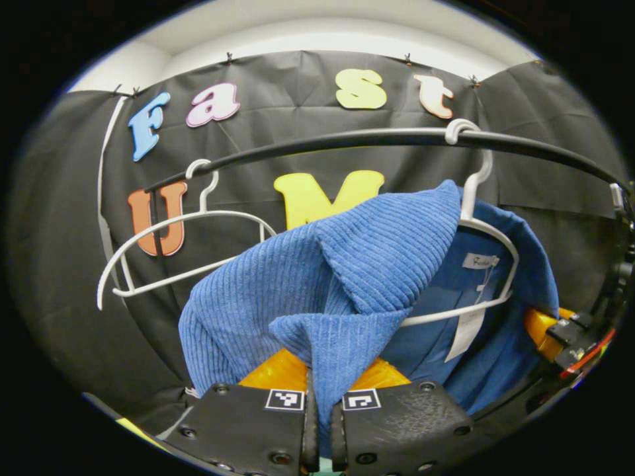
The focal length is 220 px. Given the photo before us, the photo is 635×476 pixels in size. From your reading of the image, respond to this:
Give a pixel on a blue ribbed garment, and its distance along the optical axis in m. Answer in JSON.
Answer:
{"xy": [359, 264], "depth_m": 0.105}

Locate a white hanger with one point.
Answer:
(469,200)

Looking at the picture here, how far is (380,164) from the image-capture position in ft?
1.976

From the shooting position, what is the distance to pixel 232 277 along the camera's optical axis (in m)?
0.119

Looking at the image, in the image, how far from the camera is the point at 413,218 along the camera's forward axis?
11.2 cm

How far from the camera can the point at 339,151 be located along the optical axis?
60.1 centimetres

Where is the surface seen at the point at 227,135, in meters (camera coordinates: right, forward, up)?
(-0.296, 0.576, 0.381)

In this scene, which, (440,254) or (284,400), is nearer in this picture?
(284,400)

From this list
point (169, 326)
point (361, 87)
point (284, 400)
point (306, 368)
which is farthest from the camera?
point (169, 326)

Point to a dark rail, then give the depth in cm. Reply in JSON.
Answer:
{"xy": [366, 137], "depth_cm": 15.8}

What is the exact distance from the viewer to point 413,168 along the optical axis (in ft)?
1.975

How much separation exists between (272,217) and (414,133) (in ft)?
1.760

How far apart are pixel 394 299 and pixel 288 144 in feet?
0.591

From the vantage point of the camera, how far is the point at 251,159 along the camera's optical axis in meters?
0.220

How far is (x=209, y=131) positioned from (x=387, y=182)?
623mm

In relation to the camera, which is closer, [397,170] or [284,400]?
[284,400]

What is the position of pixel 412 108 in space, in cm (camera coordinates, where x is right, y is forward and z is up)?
(33.3, 56.8, 53.0)

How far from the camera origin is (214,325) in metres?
0.111

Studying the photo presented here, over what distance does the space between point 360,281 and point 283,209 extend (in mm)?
556

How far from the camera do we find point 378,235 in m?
0.112
